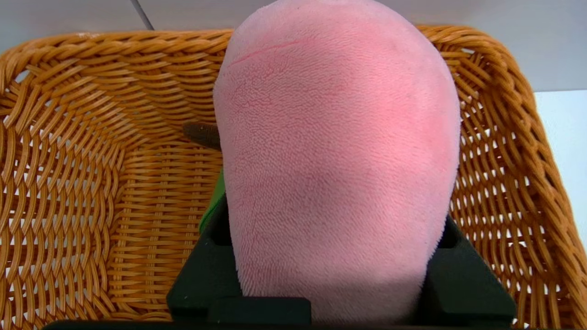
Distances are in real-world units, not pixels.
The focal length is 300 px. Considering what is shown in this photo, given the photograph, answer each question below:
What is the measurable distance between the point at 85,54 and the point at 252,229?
165 millimetres

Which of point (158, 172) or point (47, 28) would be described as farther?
point (158, 172)

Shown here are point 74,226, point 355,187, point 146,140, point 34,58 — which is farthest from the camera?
point 146,140

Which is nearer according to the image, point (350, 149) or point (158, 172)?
point (350, 149)

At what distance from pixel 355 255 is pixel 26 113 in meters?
0.200

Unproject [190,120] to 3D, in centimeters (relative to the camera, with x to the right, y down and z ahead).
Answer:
(-7.7, -3.4, 21.7)

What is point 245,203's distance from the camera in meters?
0.074

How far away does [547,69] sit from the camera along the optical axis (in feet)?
0.799

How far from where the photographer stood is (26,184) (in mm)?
165

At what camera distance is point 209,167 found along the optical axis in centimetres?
22.8

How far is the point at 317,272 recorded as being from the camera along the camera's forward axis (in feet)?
0.222

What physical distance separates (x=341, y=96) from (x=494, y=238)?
152mm

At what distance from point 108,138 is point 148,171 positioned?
0.116ft

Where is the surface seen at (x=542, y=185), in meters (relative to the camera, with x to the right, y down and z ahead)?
(0.122, 0.009, 0.146)

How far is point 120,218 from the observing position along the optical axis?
0.699 feet

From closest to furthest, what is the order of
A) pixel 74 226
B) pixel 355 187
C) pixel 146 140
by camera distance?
pixel 355 187 < pixel 74 226 < pixel 146 140

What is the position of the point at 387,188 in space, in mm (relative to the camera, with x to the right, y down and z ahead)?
(21, 5, 67)

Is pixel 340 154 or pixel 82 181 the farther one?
pixel 82 181

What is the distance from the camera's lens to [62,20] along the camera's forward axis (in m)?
0.171

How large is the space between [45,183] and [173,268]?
92 mm

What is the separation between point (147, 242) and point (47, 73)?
12.0 centimetres

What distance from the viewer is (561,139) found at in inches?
10.18

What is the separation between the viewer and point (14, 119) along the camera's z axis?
163mm
